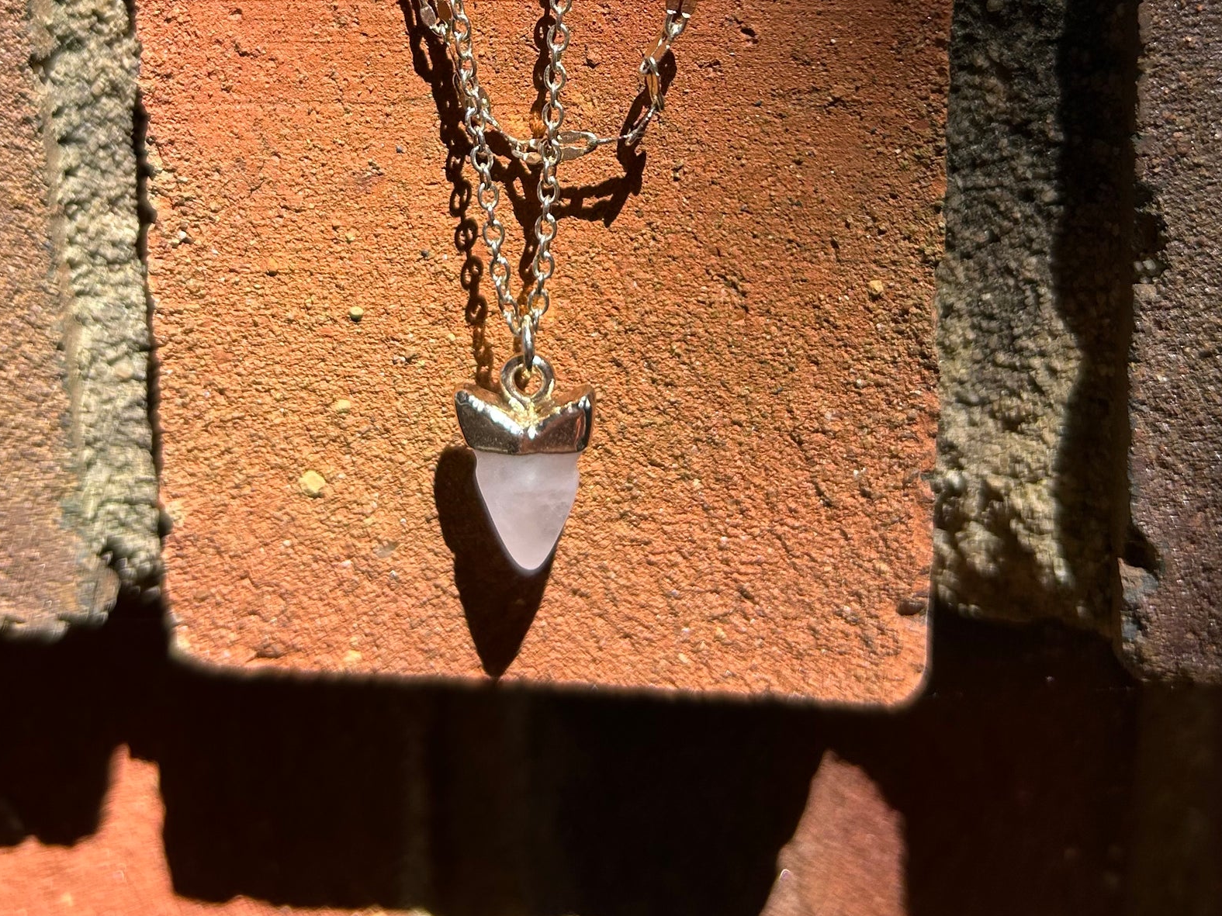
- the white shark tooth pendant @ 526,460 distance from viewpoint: 11.7 centimeters.
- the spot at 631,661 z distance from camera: 12.5 centimeters.
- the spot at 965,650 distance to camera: 14.2 centimeters.
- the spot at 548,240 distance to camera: 12.0 centimeters.
